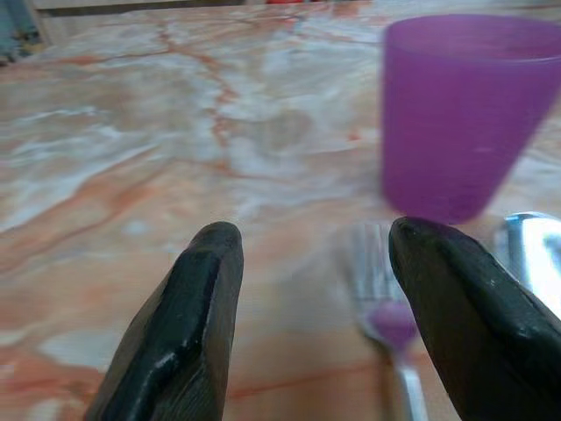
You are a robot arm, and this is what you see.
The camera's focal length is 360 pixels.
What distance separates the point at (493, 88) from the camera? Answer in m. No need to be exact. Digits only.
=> 0.12
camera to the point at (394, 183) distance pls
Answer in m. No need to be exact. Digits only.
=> 0.17
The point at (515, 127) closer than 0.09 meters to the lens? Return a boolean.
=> false
